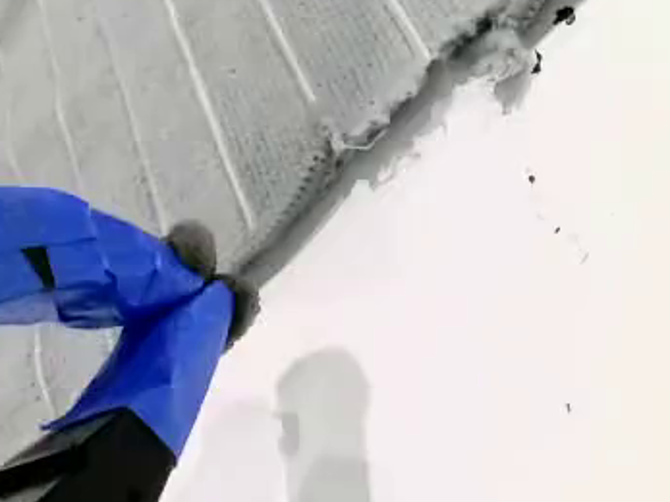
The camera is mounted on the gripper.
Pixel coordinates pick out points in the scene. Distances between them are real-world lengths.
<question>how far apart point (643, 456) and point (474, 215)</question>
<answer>The distance of point (643, 456) from point (474, 215) is about 4.5 cm.</answer>
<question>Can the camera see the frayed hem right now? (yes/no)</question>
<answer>Yes</answer>
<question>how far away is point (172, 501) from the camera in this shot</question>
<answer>The camera is separated from point (172, 501) by 17.6 cm.</answer>
